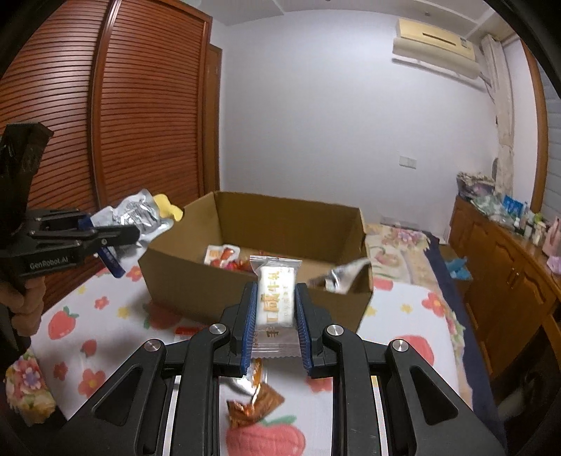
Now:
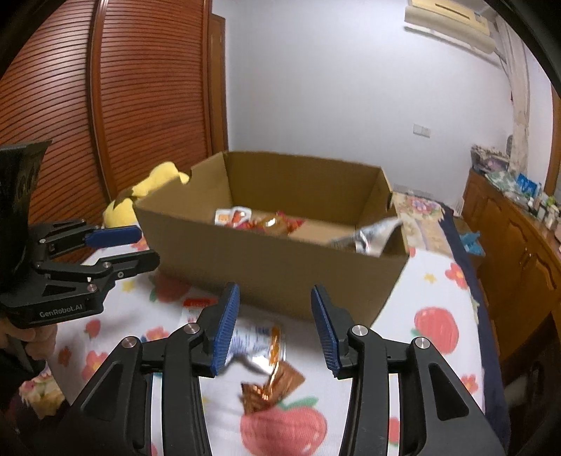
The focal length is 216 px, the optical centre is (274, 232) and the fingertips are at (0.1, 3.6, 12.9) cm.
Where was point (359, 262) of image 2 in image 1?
[329, 299]
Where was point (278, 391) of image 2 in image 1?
[259, 409]
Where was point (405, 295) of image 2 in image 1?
[380, 326]
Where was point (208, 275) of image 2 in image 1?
[198, 307]
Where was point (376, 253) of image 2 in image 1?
[343, 291]
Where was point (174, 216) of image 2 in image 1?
[168, 254]
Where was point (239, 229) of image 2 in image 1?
[227, 270]
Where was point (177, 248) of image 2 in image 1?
[171, 283]
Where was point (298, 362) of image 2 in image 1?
[278, 384]
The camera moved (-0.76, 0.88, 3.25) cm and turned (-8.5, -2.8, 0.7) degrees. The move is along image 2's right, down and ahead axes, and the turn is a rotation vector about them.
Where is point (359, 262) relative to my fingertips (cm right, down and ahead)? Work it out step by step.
Same point in image 1: (329, 299)
Lens distortion: too large to triangulate
Depth by eye ≈ 15.9 cm
Right of the camera ≈ 6.7 cm
Down from the camera ≈ 2.4 cm
Offset = (right, down, depth) − fingertips = (6.7, 2.4, 15.9) − (0.1, 3.6, 12.9) = (6.6, -1.2, 3.0) cm
Between the fingers? no
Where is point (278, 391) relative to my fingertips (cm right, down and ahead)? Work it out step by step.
Same point in image 1: (259, 409)
Lens distortion: too large to triangulate
Depth by eye ≈ 15.7 cm
Right of the camera ≈ 0.3 cm
Down from the camera ≈ 14.4 cm
Offset = (right, down, depth) − fingertips = (0.3, 14.4, 15.7) − (0.1, 3.6, 12.9) = (0.2, 10.8, 2.8) cm
Between the fingers? no
